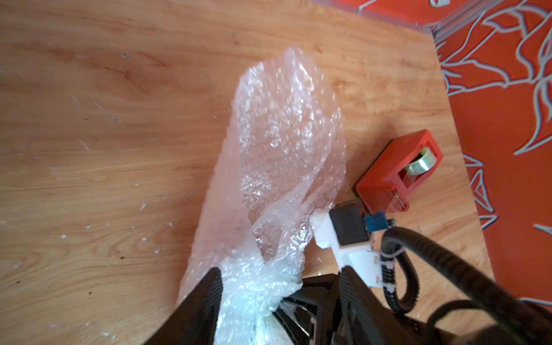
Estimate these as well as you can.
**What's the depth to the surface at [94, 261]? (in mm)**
About 186 mm

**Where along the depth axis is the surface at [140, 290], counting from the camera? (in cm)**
About 19.6 cm

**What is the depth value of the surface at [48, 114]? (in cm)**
About 18.8 cm

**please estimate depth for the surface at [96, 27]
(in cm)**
About 21.5 cm

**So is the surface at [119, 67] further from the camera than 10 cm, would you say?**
Yes

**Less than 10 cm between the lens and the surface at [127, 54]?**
No

